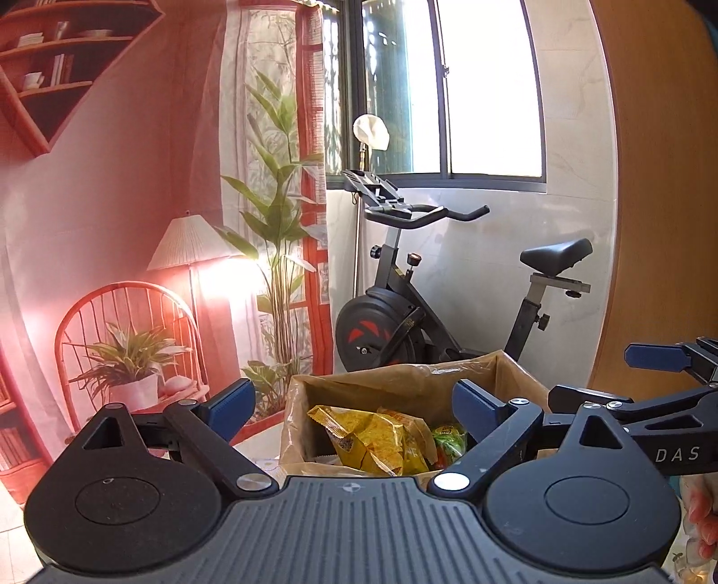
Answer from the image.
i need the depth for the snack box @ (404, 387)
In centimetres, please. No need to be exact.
44 centimetres
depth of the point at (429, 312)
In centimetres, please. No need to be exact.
123 centimetres
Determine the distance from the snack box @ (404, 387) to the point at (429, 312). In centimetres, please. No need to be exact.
83 centimetres
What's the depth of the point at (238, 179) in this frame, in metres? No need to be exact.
0.83 metres
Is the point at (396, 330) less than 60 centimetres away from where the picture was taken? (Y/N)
N
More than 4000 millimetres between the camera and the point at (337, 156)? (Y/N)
N
